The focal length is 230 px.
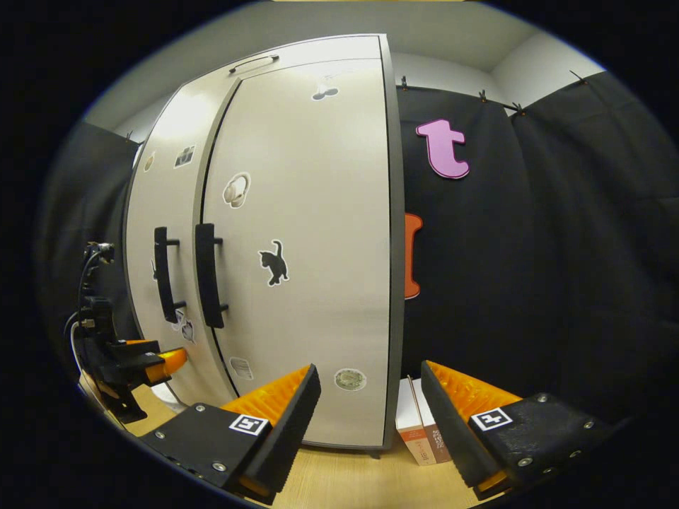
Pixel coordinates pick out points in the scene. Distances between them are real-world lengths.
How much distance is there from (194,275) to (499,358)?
971mm

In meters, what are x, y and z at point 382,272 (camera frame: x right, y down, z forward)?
(0.047, 0.022, 0.243)

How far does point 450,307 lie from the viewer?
66.0 centimetres

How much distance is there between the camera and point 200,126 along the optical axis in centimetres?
25.2

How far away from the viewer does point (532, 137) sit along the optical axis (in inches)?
20.99

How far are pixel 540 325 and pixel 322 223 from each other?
0.903 metres

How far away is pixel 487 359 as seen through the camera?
62.6 cm

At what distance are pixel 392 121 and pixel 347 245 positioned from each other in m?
0.188

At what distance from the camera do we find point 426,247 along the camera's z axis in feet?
2.225

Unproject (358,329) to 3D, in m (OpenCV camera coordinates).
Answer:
(0.020, 0.100, 0.250)

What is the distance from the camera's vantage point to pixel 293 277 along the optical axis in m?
0.254

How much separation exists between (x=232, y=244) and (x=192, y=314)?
0.140 m

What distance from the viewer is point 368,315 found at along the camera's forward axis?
24.8 cm

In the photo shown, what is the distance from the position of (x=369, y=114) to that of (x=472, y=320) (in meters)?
0.743

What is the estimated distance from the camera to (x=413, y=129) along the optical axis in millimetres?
672

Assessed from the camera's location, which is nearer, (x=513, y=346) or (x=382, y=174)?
(x=382, y=174)

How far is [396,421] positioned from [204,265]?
0.370 metres

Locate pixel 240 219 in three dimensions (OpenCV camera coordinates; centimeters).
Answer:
(-12.3, -4.9, 25.8)

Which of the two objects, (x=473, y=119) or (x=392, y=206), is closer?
(x=392, y=206)

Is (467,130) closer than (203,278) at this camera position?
No

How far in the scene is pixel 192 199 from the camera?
0.842 feet
